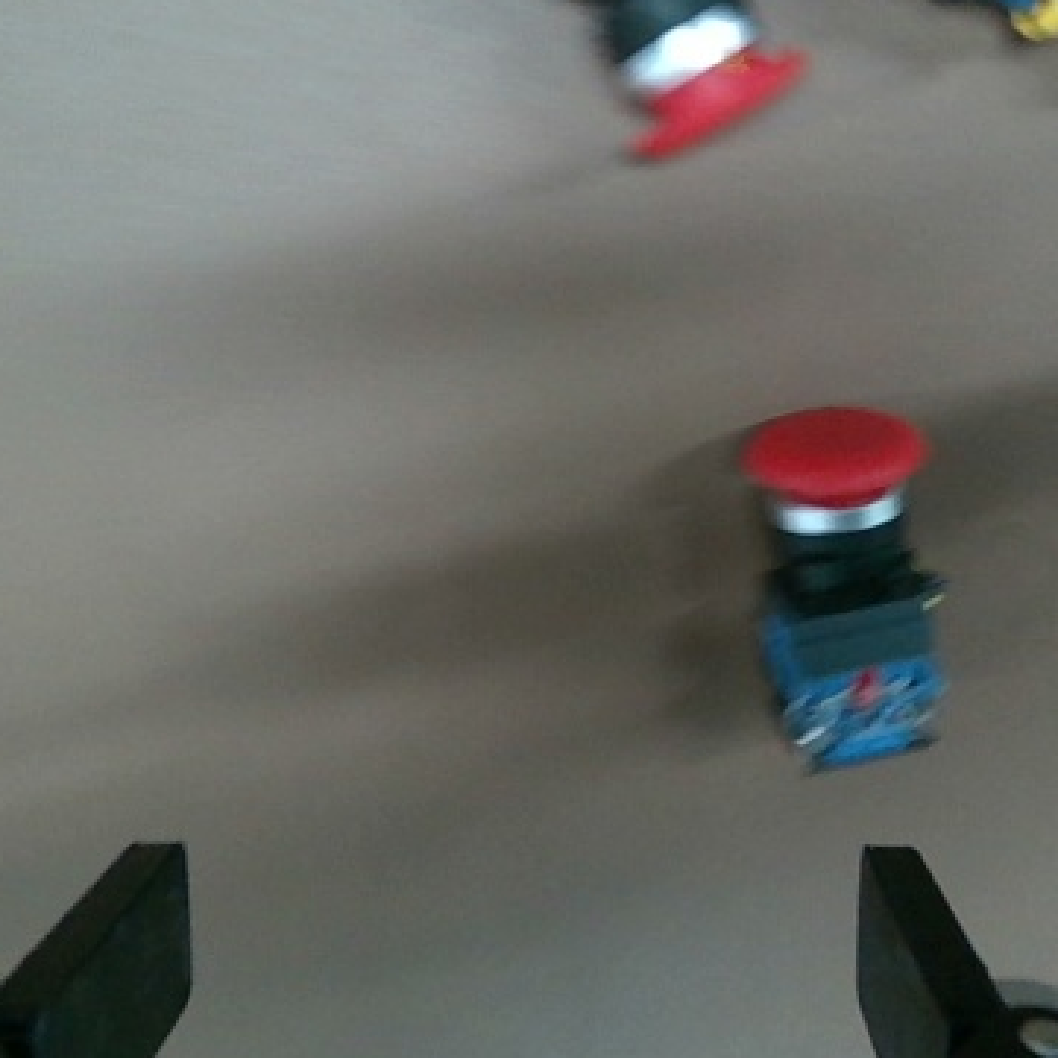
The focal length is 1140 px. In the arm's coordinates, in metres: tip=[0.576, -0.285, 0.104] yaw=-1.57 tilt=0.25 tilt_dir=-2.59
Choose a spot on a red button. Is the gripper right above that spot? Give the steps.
Red button: pixel (839, 578)
Where the gripper would land: (492, 571)
Error right in the picture ~ 0.076 m
Error up in the picture ~ 0.003 m
Picture right, in the arm's axes = (cos(yaw), sin(yaw)) = (cos(-1.57), sin(-1.57)) = (0.001, -1.000)
Picture up, in the arm's axes = (-sin(yaw), cos(yaw)) = (1.000, 0.001)
Move = error right * picture right + error up * picture up = 0.076 * (0.001, -1.000) + 0.003 * (1.000, 0.001) = (0.003, -0.076) m
New position = tip + move = (0.576, -0.285) + (0.003, -0.076) = (0.579, -0.361) m
Length of the move = sqrt(0.003**2 + (-0.076)**2) = 0.076 m
Lined up (within 0.02 m)? 0.076 >= 0.02, so no
